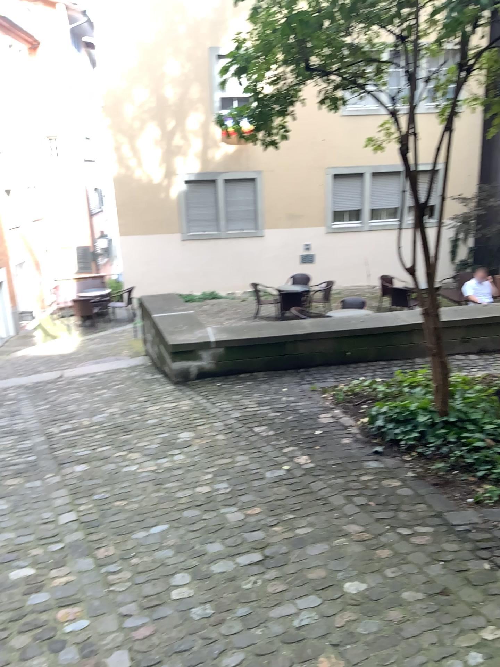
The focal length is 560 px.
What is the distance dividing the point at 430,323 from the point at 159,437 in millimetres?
2041

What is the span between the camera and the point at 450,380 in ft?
14.1

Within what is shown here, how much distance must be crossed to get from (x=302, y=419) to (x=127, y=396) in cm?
171

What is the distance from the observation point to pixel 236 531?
2.68 meters

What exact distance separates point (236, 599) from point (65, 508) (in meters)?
1.23

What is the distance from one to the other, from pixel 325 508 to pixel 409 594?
734 mm

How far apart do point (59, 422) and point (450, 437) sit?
293cm

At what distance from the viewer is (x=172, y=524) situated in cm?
278

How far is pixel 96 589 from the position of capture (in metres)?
2.31

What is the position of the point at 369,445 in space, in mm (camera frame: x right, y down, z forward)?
(785, 774, 3607)

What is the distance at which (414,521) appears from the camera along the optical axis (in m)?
2.71

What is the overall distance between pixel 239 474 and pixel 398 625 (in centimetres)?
143

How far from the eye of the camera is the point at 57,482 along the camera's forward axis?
131 inches

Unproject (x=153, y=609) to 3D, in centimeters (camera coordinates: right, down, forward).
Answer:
(-37, 111, 217)

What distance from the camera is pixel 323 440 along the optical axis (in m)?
3.74

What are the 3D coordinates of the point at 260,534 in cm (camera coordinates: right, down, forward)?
(5, 99, 265)

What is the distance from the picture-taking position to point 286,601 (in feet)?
7.11

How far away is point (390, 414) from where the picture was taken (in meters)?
3.87
